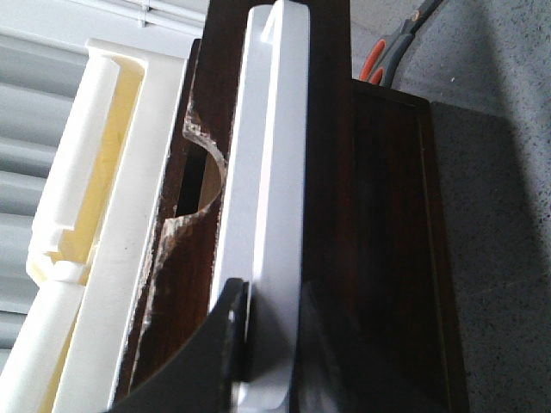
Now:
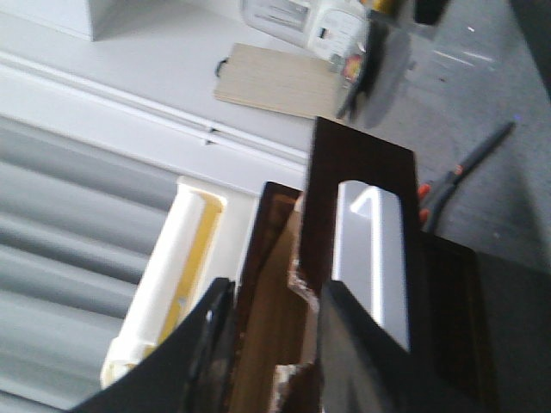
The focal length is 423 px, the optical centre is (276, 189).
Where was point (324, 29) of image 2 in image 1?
out of view
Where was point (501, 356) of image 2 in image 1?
[455, 204]
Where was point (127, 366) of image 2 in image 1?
[48, 254]
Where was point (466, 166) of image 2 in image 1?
[424, 10]
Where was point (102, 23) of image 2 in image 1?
out of view
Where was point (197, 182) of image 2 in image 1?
[111, 45]
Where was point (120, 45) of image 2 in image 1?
out of view
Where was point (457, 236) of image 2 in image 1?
[414, 90]
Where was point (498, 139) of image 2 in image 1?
out of view
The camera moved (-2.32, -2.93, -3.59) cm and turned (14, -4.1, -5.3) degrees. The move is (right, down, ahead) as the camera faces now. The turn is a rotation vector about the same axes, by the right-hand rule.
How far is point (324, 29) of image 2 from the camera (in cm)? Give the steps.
In image 1: out of view, so can't triangulate
Depth by eye ≈ 116.7 cm
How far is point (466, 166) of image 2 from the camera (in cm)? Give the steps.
In image 1: (424, 10)
Lens distortion: small
Corrected for the turn = (424, 10) rotated by (-14, 4.1, 5.3) degrees = (459, 134)
Shift in y = 134 - 166 = -32 px
Pixels from centre = 134 - 189 = -55 px
Depth = (focal length × move down - pixels from centre × move ahead) / shift = (423 × (-2.93) - (-55) × (-3.59)) / (-32) = (-1239.39 - 197.45) / (-32) = -1436.84 / (-32) = 44.9 cm
